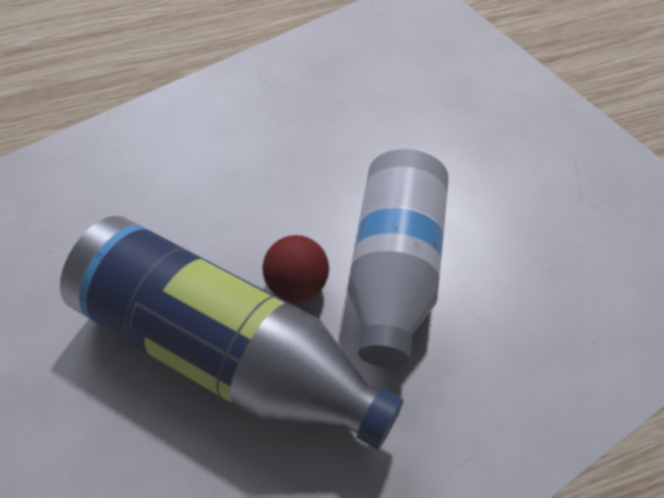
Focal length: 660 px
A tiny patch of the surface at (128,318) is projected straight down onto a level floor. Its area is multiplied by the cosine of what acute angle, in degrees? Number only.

55

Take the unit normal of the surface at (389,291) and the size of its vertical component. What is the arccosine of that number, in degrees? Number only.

29

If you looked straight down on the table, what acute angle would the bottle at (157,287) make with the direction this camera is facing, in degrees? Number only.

60

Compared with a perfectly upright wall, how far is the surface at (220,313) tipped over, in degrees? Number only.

86

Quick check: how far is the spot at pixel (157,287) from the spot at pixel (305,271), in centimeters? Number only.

8.8

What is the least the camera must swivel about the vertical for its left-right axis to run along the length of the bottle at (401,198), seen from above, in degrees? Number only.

80

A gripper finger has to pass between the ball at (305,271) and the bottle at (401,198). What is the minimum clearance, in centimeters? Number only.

1.4

